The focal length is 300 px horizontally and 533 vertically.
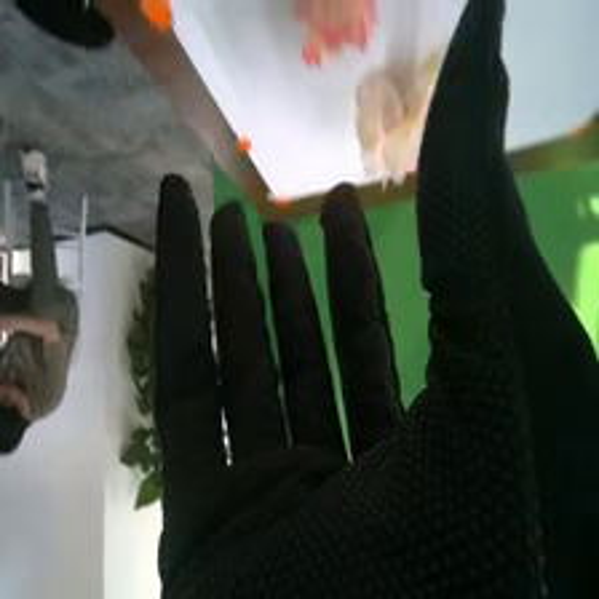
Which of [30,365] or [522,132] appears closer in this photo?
[522,132]

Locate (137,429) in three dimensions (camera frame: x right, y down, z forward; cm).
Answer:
(-142.0, 63.9, 258.9)

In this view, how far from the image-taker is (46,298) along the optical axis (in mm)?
1748

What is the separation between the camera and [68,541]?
2.28m

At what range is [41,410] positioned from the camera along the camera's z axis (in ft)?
6.00

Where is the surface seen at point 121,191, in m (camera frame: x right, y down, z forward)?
(-1.268, -0.419, 2.105)

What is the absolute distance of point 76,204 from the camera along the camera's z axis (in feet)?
7.22

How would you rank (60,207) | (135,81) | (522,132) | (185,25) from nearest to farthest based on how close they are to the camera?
(185,25) < (522,132) < (135,81) < (60,207)

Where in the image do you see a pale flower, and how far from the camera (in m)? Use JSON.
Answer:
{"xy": [386, 118], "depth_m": 0.206}

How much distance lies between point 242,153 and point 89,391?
2.72 metres

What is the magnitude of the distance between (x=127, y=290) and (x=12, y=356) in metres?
0.97

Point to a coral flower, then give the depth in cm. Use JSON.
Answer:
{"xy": [338, 25], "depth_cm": 14.8}

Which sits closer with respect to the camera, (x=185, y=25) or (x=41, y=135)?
(x=185, y=25)

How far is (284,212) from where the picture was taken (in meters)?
0.36

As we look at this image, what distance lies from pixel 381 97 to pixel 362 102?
0.51 inches

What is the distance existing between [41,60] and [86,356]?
5.104 feet

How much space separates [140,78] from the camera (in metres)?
1.35

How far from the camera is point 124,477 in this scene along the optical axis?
2.45m

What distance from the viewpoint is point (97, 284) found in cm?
248.8
